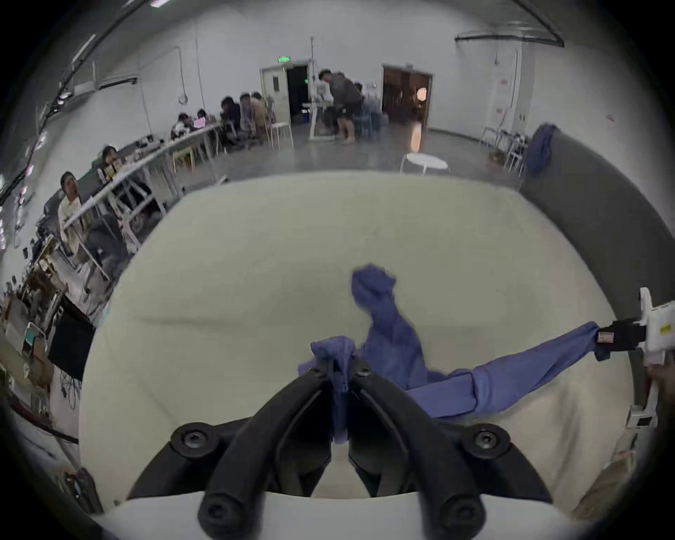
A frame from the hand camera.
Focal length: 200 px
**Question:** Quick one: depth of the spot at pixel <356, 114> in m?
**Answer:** 3.00 m

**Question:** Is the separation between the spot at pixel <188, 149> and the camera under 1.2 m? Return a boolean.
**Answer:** False

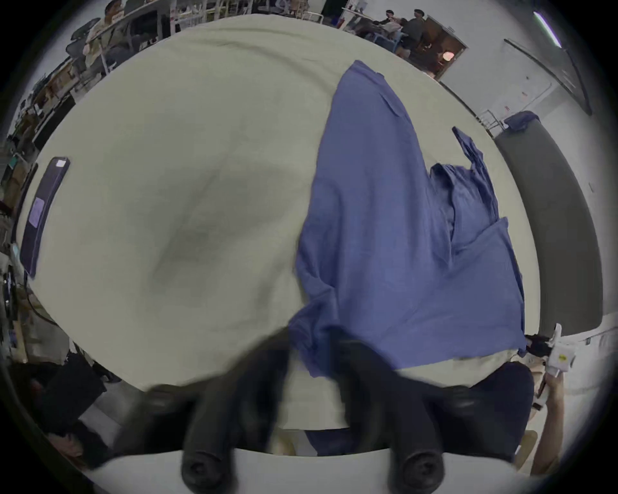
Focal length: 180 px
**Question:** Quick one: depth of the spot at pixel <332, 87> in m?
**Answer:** 0.20 m

